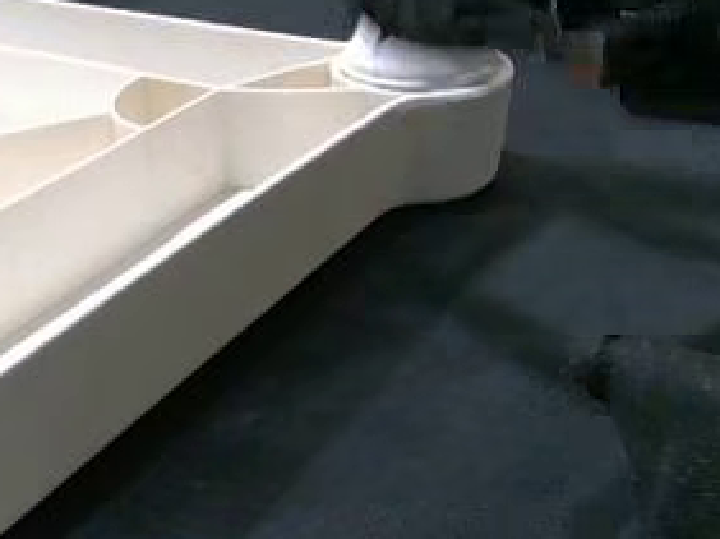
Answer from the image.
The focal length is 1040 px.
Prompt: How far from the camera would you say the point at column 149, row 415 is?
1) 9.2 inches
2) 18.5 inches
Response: 1

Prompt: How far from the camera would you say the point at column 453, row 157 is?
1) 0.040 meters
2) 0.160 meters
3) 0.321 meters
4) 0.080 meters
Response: 3

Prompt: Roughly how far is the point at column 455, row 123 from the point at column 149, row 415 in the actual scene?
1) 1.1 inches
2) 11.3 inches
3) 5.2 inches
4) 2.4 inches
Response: 3

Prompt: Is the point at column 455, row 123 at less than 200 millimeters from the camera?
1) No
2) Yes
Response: 1

